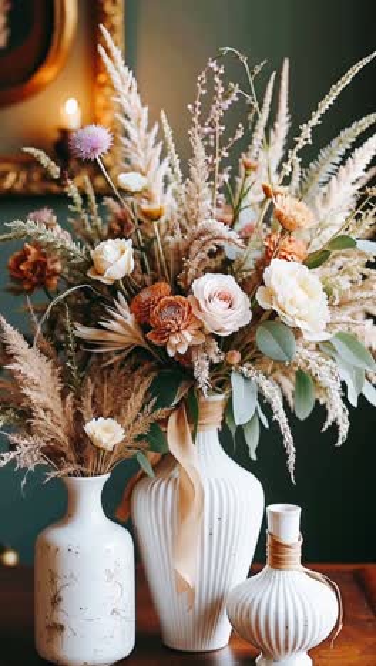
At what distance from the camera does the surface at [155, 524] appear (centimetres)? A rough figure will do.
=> I'd say 181 cm.
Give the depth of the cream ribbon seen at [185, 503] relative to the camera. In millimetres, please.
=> Somewhere near 1786 mm.
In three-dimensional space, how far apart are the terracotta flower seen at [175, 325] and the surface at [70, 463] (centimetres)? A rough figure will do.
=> Around 19 cm, point to point.
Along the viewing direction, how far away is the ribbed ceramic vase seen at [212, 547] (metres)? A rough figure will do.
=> Close to 1.80 m.
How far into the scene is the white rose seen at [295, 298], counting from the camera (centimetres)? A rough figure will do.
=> The depth is 171 cm.
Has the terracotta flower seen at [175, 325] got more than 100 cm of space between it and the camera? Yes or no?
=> yes
